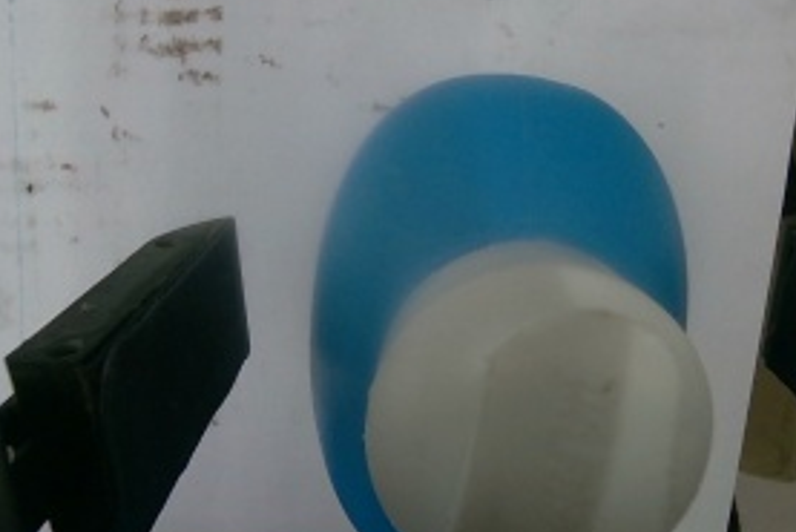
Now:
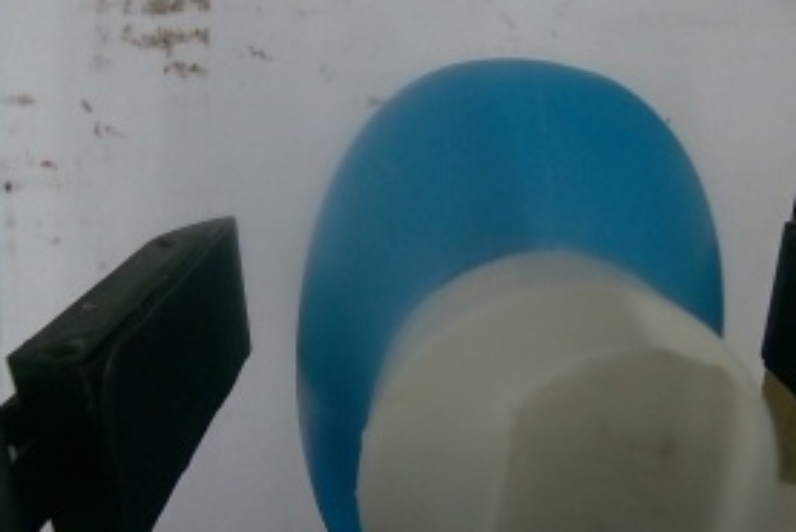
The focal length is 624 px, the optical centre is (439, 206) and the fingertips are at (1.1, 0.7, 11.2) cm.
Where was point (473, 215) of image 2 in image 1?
[467, 211]
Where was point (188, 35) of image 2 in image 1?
[201, 44]
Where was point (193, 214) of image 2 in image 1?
[203, 214]
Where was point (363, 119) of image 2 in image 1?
[370, 124]
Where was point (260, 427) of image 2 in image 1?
[267, 421]
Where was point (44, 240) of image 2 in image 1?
[64, 239]
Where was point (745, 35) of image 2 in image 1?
[734, 44]
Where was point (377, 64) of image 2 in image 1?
[382, 72]
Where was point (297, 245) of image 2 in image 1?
[309, 243]
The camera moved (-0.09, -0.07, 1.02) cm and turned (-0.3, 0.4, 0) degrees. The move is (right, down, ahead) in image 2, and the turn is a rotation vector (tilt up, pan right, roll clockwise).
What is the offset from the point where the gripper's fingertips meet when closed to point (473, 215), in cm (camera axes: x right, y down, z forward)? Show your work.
Same point in image 1: (467, 211)
Lens distortion: small
Corrected for the turn = (467, 211) rotated by (0.3, -0.4, 0) degrees = (463, 208)
Disparity in x = 463 − 473 = -10 px
Pixels from centre = 463 − 439 = 24 px
Depth = (focal length × move right − pixels from centre × move ahead) ÷ disparity = (624 × (-0.09) − 24 × 1.02) ÷ (-10) = (-56.16 − 24.48) ÷ (-10) = -80.64 ÷ (-10) = 8.1 cm
Right of the camera = (x − centre x) × depth ÷ focal length = (473 − 439) × 8.1 ÷ 624 = 0.4 cm
Down from the camera = (y − centre y) × depth ÷ focal length = (215 − 206) × 8.1 ÷ 624 = 0.1 cm
From the fingertips = (right, down, depth) − fingertips = (0.4, 0.1, 8.1) − (1.1, 0.7, 11.2) = (-0.7, -0.6, -3.1) cm
If I closed now, would that point be between the fingertips? maybe
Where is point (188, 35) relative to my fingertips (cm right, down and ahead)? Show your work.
Same point in image 1: (201, 44)
Lens distortion: small
Corrected for the turn = (201, 44) rotated by (0.3, -0.4, 0) degrees = (196, 40)
Disparity in x = 196 − 188 = 8 px, too small to triangulate
Depth ≈ 21.8 cm
Right of the camera = (x − centre x) × depth ÷ focal length = (188 − 439) × 21.8 ÷ 624 = -8.8 cm
Down from the camera = (y − centre y) × depth ÷ focal length = (35 − 206) × 21.8 ÷ 624 = -6.0 cm
From the fingertips = (right, down, depth) − fingertips = (-8.8, -6.0, 21.8) − (1.1, 0.7, 11.2) = (-9.9, -6.7, 10.6) cm
If I closed now, would that point be between the fingertips? no
